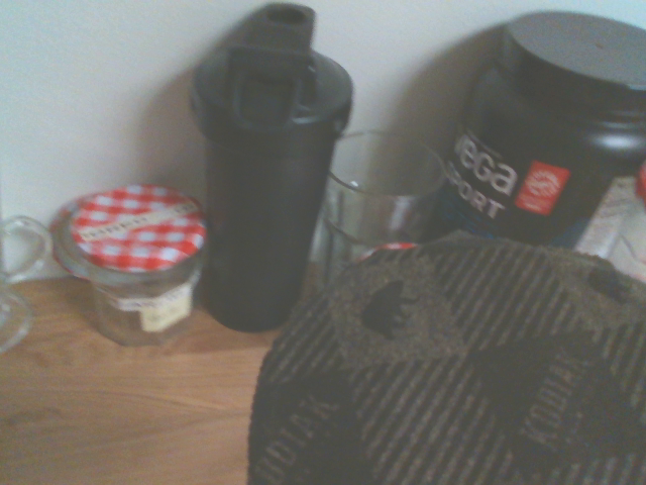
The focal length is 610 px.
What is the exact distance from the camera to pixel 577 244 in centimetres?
46.4

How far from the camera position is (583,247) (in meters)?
0.466

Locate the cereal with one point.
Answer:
(454,375)
